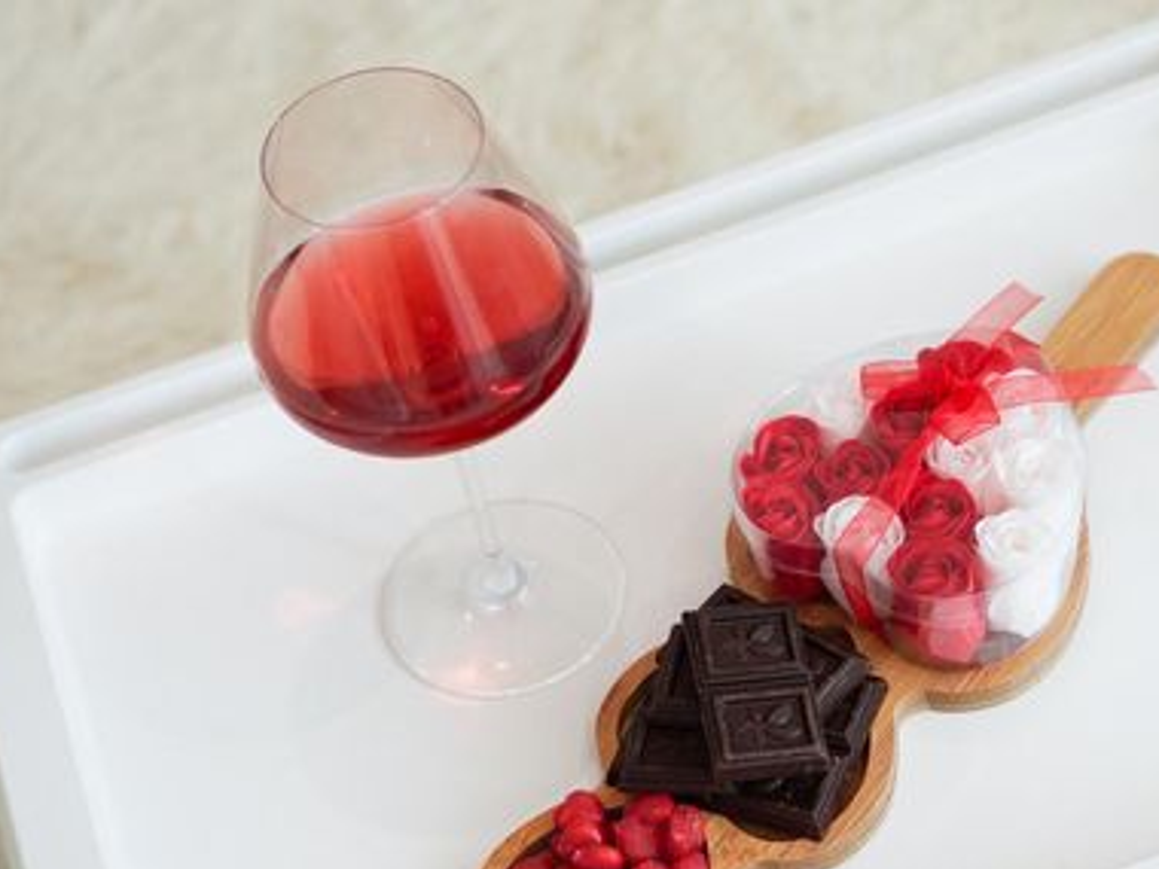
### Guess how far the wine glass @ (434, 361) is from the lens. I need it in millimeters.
1019 mm

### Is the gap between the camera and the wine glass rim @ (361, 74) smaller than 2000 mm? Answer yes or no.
Yes

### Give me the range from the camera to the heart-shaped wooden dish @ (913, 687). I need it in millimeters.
1092 mm

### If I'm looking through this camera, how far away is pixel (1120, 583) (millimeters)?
1123 mm

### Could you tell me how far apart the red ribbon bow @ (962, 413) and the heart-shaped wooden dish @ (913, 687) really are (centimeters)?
8.5 cm

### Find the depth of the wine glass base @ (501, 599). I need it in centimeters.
114.2 cm

